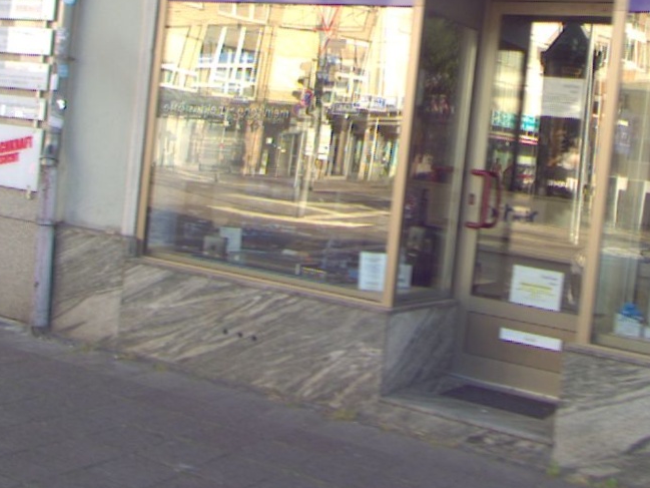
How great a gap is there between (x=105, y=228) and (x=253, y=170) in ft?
4.75

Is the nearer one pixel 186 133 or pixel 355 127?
pixel 186 133

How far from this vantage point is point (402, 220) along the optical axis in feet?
16.9

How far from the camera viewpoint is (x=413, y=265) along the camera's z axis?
571 centimetres

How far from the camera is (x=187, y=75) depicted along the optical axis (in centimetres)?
632

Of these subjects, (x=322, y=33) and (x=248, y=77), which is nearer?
(x=248, y=77)

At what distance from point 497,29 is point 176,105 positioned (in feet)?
6.77

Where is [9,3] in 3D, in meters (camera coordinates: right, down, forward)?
(-2.13, -1.56, 6.68)

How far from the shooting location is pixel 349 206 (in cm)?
756

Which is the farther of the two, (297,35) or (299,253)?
(297,35)

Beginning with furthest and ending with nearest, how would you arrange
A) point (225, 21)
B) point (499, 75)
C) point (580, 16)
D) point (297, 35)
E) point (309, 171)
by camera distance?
point (297, 35)
point (309, 171)
point (225, 21)
point (499, 75)
point (580, 16)

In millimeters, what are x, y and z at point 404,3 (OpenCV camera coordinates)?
(415, -1211, 5122)

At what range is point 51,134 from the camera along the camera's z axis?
631 cm

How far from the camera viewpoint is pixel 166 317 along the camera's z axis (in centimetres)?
591

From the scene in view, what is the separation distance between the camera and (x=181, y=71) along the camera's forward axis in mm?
6269

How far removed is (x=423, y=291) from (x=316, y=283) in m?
0.75

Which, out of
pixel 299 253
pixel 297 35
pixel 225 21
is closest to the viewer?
pixel 299 253

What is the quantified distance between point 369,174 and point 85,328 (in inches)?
123

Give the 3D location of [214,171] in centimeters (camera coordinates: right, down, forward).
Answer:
(-75, -48, 675)

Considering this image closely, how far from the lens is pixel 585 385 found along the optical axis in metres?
4.60

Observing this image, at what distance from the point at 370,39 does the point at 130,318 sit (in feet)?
10.1

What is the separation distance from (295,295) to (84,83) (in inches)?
82.1

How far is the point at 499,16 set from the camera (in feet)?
18.7
